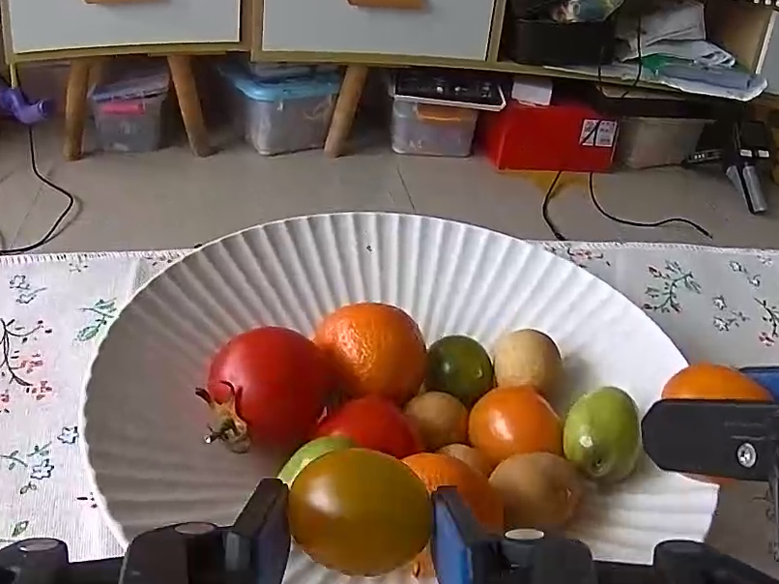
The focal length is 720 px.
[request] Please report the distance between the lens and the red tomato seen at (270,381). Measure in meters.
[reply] Approximately 0.215 m
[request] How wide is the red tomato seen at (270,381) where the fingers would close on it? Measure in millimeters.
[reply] Approximately 38 mm
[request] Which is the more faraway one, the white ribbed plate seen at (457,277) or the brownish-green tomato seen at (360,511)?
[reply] The white ribbed plate
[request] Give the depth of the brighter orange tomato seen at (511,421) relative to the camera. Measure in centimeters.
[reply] Approximately 22.1 cm
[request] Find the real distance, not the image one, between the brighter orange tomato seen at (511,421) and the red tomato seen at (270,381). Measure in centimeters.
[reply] Approximately 7.6 cm
